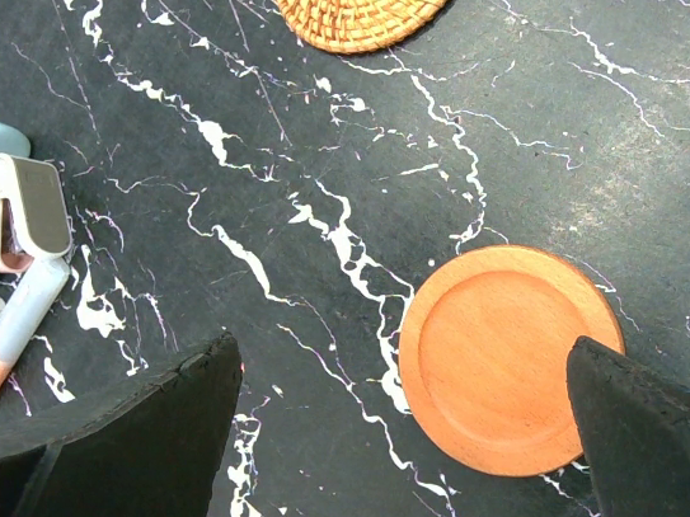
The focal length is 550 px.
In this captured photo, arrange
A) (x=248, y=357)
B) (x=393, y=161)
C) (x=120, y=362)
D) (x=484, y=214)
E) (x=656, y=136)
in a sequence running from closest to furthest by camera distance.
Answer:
(x=656, y=136)
(x=484, y=214)
(x=393, y=161)
(x=248, y=357)
(x=120, y=362)

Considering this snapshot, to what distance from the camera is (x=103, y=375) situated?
0.33m

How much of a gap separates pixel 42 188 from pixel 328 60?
191 mm

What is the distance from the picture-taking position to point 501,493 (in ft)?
0.69

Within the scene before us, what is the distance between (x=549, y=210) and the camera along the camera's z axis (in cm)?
20.9

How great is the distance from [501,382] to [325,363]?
0.08 meters

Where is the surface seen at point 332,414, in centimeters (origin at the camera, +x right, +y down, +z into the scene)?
(-0.5, 7.2, 25.1)

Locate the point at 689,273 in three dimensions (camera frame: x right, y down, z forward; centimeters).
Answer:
(12.3, 0.5, 18.3)

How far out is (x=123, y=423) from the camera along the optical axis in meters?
0.09

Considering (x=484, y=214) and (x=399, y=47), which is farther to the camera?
(x=399, y=47)

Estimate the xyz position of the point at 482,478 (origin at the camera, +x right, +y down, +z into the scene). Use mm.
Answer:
(56, 89, 215)

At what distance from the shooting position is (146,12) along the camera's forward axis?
32.9cm

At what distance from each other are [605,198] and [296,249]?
140 millimetres

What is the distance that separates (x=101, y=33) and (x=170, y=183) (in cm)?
11.1

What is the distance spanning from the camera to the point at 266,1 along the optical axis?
287 millimetres

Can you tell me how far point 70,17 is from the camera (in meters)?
0.36

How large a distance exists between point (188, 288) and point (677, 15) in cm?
25.4

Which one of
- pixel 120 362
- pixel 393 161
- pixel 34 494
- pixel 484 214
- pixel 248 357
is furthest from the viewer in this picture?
pixel 120 362

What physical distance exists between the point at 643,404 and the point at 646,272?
4.37 inches

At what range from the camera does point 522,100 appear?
0.716 feet

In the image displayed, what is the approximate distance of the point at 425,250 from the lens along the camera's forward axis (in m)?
0.23

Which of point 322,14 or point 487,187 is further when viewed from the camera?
point 322,14

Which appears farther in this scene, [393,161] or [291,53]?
[291,53]
